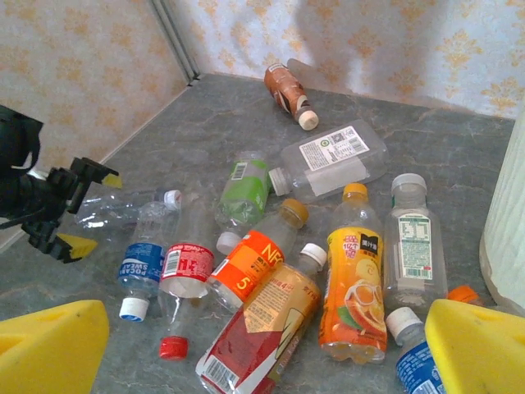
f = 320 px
- To come at the blue-and-white label seen at x=143, y=262 from its side facing away from the gripper, should you approach it from its right or left, in the camera's view?
- Left
- To tow the white-labelled bottle seen at x=414, y=281 toward the nearer side edge of the picture, do you pull it left?
- No
- If I'm facing the camera, should I look to my left or right of the blue-and-white label seen at x=143, y=262 to find the white-labelled bottle seen at x=414, y=281?
- Left
- If the photo is rotated 90 degrees clockwise, which ends up farther left: the orange juice bottle seen at x=353, y=330 or the blue-and-white label seen at x=143, y=262?
- The orange juice bottle
- Which direction in the camera image, right or left, would you advise sending the gripper so it ends up nearer the orange juice bottle seen at x=353, y=330?
- Right
- If a bug swapped left and right in a detector, which object would it wrongly call the left one, the orange juice bottle seen at x=353, y=330 or the barcode label seen at x=217, y=373?
- The orange juice bottle
